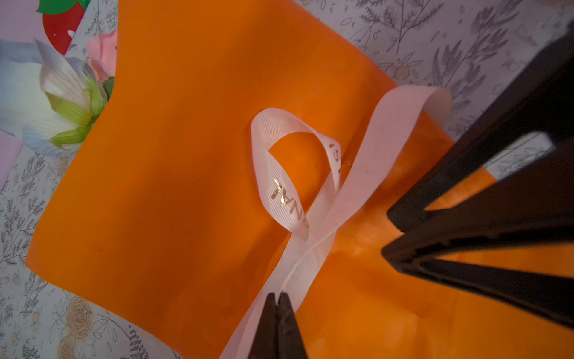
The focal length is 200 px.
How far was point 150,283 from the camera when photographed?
5.79 inches

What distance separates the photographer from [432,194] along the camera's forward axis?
89mm

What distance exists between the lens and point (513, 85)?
2.60 inches

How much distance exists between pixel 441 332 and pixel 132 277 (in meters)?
0.20

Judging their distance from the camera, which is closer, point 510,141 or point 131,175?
point 510,141

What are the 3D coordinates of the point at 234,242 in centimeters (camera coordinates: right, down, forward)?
(-3.1, 3.6, 14.2)

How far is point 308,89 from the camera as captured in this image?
137 mm

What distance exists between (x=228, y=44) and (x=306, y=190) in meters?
0.11

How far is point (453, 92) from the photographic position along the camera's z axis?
0.14 m

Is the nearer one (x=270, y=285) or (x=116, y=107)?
(x=270, y=285)

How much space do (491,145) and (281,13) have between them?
0.451 ft

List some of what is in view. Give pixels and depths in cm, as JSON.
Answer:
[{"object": "pale pink ribbon", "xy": [357, 192], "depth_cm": 11.2}]

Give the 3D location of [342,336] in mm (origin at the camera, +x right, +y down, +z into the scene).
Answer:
(39, 84, 121)

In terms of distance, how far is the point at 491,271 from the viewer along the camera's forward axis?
0.234 ft

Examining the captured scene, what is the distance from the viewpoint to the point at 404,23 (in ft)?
0.52

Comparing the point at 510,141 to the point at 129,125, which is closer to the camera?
the point at 510,141

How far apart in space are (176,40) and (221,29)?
3.5cm

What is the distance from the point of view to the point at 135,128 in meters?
0.16
